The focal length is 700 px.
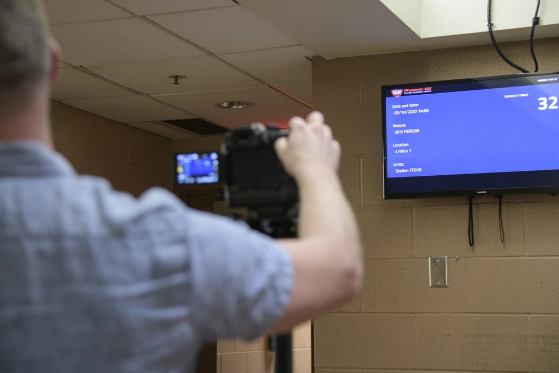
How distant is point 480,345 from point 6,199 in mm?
3013

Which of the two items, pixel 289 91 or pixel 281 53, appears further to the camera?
pixel 289 91

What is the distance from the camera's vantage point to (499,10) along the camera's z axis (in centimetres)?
320

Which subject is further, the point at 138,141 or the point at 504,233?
the point at 138,141

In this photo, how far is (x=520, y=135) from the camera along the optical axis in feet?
10.2

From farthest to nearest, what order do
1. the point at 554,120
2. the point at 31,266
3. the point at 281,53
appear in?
the point at 281,53
the point at 554,120
the point at 31,266

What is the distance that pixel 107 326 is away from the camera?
0.63 metres

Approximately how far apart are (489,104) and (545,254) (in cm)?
74

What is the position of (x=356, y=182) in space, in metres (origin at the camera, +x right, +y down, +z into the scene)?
(0.39, -0.02, 3.61)

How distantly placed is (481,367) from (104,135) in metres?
3.24

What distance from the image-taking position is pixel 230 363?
572 centimetres

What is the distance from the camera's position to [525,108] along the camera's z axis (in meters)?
3.12

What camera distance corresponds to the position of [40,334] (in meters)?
0.63

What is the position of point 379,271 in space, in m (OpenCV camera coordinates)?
(0.50, 0.43, 3.52)

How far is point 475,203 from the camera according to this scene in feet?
11.0

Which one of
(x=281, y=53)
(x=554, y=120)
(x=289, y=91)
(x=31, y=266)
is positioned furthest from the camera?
(x=289, y=91)

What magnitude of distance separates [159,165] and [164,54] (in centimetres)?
228

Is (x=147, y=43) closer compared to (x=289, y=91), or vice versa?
(x=147, y=43)

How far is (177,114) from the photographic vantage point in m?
5.16

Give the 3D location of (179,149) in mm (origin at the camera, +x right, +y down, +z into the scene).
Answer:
(-857, -317, 6062)

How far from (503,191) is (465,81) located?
0.53 metres

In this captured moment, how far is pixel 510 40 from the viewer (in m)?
3.36

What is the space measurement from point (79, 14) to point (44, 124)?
103 inches
